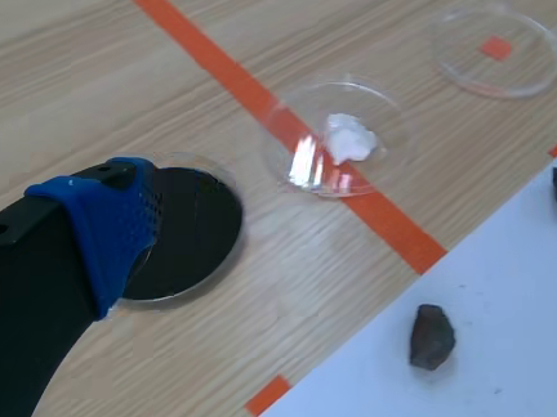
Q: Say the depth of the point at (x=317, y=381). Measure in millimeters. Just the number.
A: 223
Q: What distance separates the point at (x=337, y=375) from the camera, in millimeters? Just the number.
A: 224
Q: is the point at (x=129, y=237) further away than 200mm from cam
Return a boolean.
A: False
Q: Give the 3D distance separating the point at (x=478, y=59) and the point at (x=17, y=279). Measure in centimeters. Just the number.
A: 33.0
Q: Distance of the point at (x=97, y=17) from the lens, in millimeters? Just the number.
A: 379
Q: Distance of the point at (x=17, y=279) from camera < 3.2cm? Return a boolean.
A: False
